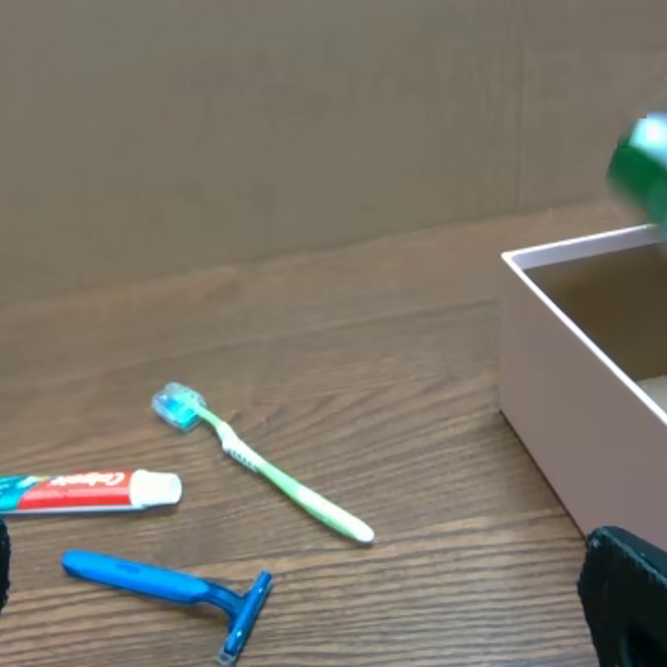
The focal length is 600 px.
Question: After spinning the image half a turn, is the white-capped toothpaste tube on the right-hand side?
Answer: Yes.

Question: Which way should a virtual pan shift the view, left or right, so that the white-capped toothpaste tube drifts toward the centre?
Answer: Left.

